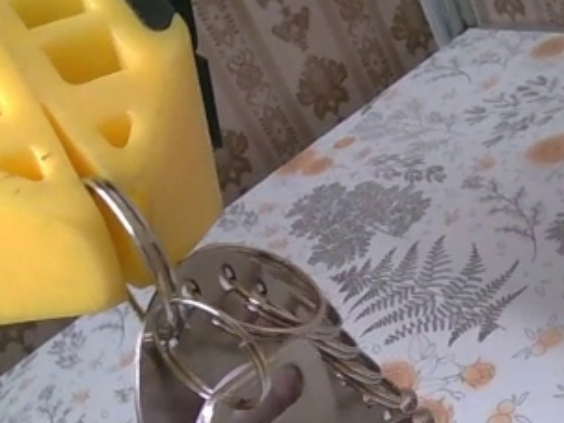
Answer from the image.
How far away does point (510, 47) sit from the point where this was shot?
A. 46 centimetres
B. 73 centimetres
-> B. 73 centimetres
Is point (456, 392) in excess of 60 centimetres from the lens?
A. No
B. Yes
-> A. No
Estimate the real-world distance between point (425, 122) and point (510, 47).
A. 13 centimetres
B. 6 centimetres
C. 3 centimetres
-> A. 13 centimetres
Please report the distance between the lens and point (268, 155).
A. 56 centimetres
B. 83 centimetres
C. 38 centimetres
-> B. 83 centimetres
